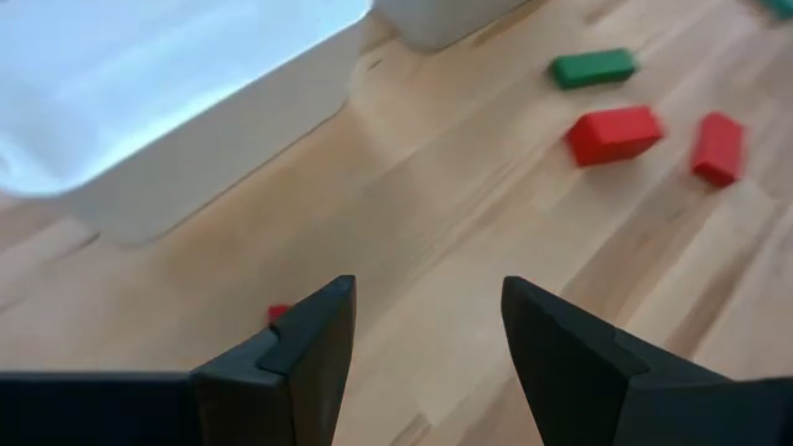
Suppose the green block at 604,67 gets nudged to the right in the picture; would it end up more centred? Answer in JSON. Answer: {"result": "no"}
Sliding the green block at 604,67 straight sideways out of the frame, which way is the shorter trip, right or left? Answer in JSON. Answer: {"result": "right"}
